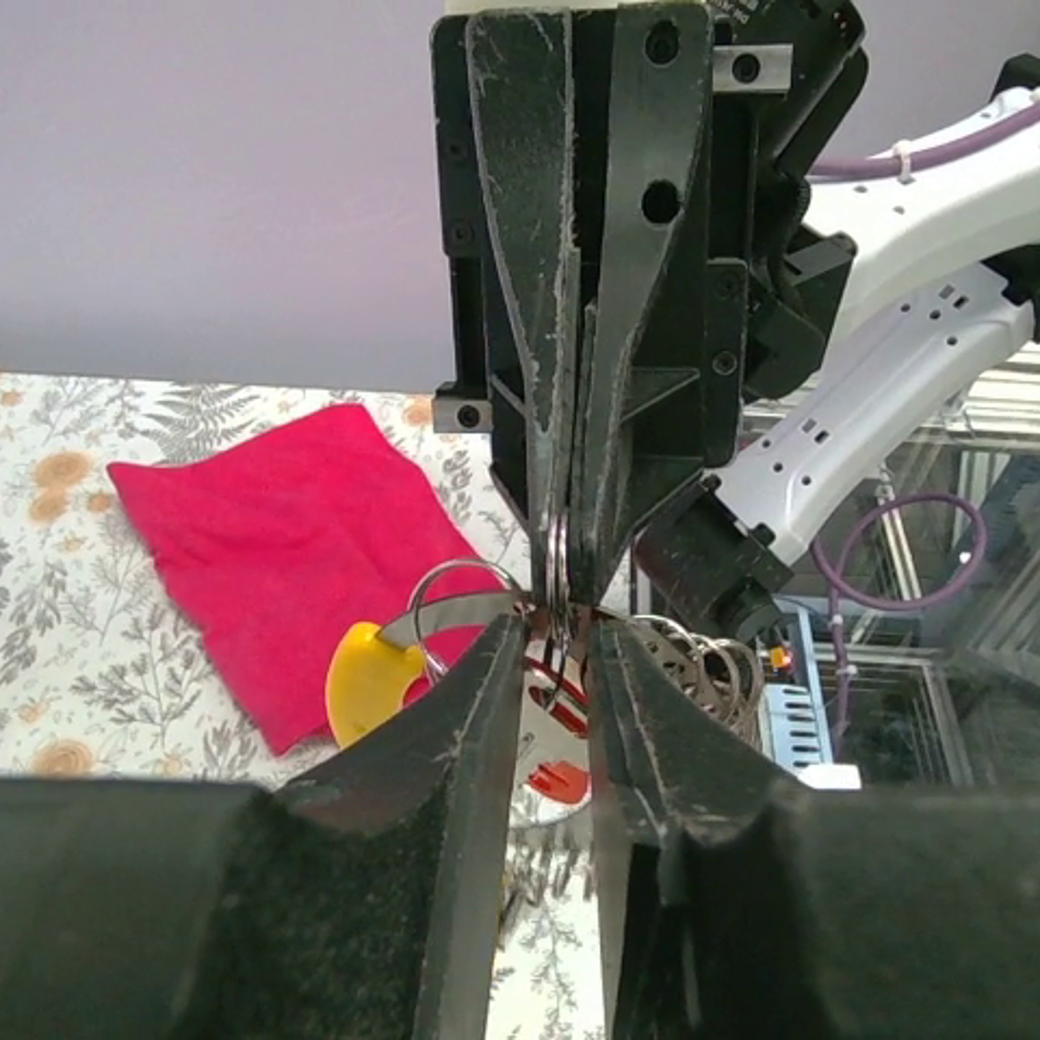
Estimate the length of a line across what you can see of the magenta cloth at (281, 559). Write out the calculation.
True size ~ 20.9 cm
Edges: (189, 618), (421, 471)
Size in the image = sqrt((421 - 189)**2 + (618 - 471)**2) = 275 px
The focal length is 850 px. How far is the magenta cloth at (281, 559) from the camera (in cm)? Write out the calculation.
Depth = focal length * true size / size in the image = 850 * 20.9 / 275 = 64.6 cm
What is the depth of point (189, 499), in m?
0.646
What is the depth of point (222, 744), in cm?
54.9
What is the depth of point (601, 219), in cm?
16.5
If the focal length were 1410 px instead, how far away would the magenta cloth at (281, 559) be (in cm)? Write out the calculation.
Depth = focal length * true size / size in the image = 1410 * 20.9 / 275 = 107.2 cm
